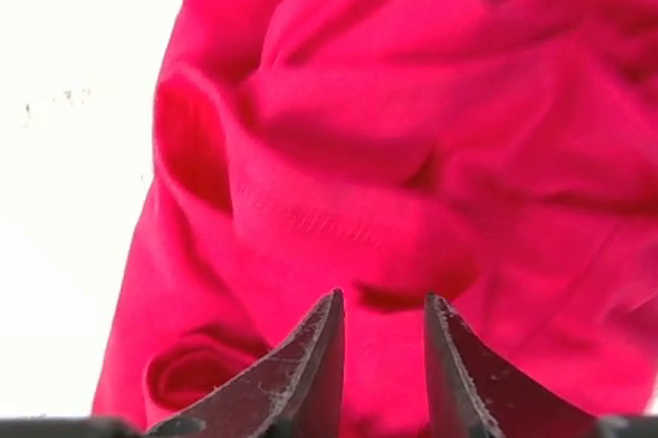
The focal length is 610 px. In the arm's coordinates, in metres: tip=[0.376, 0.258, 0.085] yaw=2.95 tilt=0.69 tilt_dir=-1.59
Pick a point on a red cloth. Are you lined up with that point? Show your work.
Red cloth: at (390, 132)
Spot straight below the gripper: (404, 265)
Error right in the picture ≈ -0.004 m
Error up in the picture ≈ 0.041 m
Picture right, in the arm's axes = (cos(yaw), sin(yaw)) = (cos(2.95), sin(2.95)) = (-0.982, 0.190)
Picture up, in the arm's axes = (-sin(yaw), cos(yaw)) = (-0.190, -0.982)
Move = error right * picture right + error up * picture up = -0.004 * (-0.982, 0.190) + 0.041 * (-0.190, -0.982) = (-0.004, -0.041) m
New position = tip + move = (0.376, 0.258) + (-0.004, -0.041) = (0.372, 0.217) m
Length of the move = sqrt((-0.004)^2 + (-0.041)^2) = 0.041 m
Lined up (within 0.02 m)? 0.041 >= 0.02, so no
